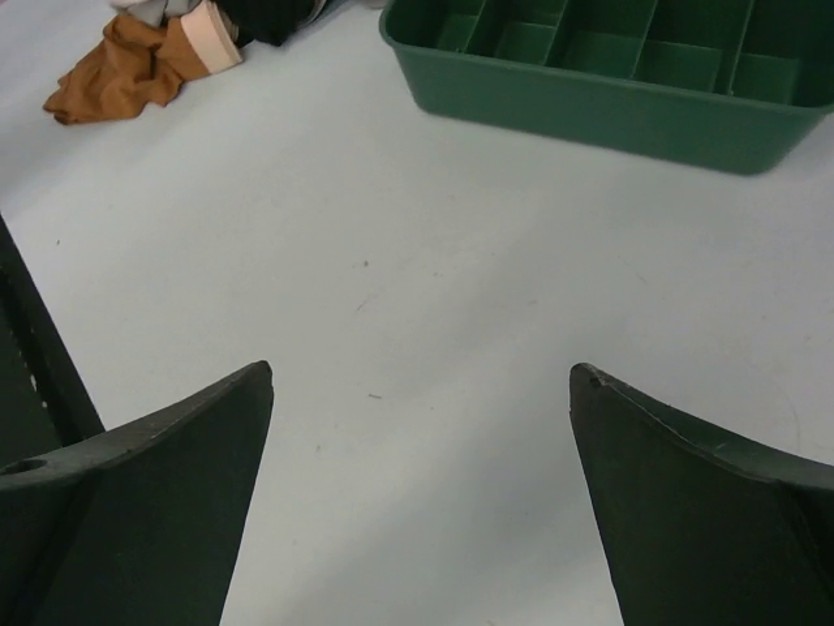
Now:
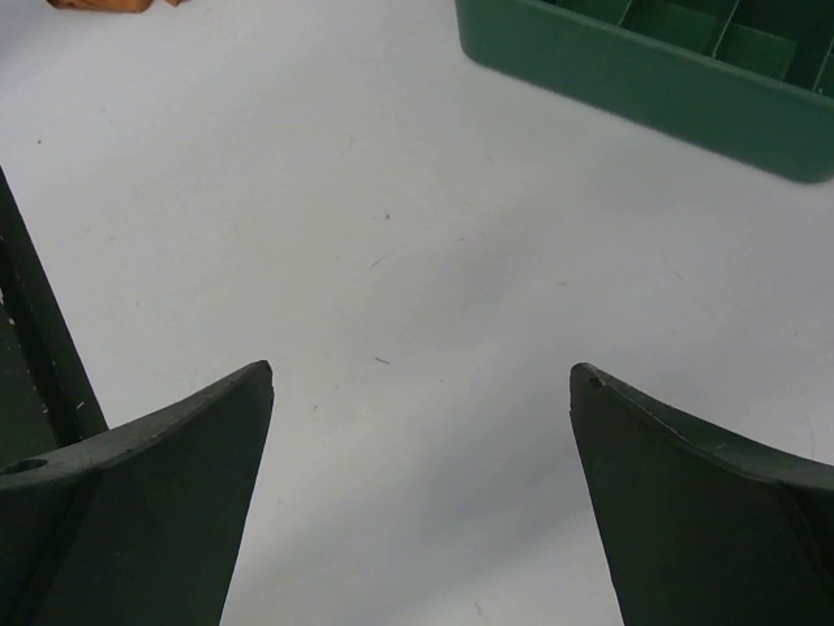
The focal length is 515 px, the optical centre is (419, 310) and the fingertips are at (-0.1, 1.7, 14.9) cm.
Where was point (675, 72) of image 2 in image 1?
[599, 97]
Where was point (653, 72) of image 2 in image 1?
[581, 99]
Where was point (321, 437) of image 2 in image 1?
[327, 475]
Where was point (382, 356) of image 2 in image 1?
[374, 392]
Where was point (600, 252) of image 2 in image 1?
[566, 268]
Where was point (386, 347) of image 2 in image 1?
[377, 383]
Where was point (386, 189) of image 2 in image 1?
[363, 239]
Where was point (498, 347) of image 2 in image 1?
[483, 371]
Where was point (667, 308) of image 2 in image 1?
[638, 312]
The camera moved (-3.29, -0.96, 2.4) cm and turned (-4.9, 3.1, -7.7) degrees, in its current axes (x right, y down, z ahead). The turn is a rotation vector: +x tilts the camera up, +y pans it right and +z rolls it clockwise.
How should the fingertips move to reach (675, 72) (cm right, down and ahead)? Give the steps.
Same point in image 1: (599, 97)
Lens distortion: small
With the camera's turn undone = (599, 97) rotated by (4.9, -3.1, 7.7) degrees = (605, 73)
Parallax in x = 605 - 675 = -70 px
Pixels from centre = 605 - 419 = 186 px
Depth = (focal length × move right - pixels from centre × move ahead) / parallax = (515 × (-3.29) - 186 × 2.4) / (-70) = (-1694.35 - 446.4) / (-70) = -2140.75 / (-70) = 30.6 cm
Right of the camera ≈ 15.5 cm
Down from the camera ≈ -14.3 cm
From the fingertips = (right, down, depth) - fingertips = (15.5, -14.3, 30.6) - (-0.1, 1.7, 14.9) = (15.6, -16.0, 15.7) cm
Between the fingers? no
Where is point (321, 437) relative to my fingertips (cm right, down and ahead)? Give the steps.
Same point in image 1: (327, 475)
Lens distortion: small
With the camera's turn undone = (327, 475) rotated by (4.9, -3.1, 7.7) degrees = (282, 414)
Parallax in x = 282 - 321 = -39 px
Pixels from centre = 282 - 419 = -137 px
Depth = (focal length × move right - pixels from centre × move ahead) / parallax = (515 × (-3.29) - (-137) × 2.4) / (-39) = (-1694.35 - (-328.8)) / (-39) = -1365.55 / (-39) = 35.0 cm
Right of the camera = (x - centre x) × depth / focal length = (321 - 419) × 35.0 / 515 = -6.7 cm
Down from the camera = (y - centre y) × depth / focal length = (437 - 310) × 35.0 / 515 = 8.6 cm
From the fingertips = (right, down, depth) - fingertips = (-6.7, 8.6, 35.0) - (-0.1, 1.7, 14.9) = (-6.6, 6.9, 20.1) cm
Between the fingers? no
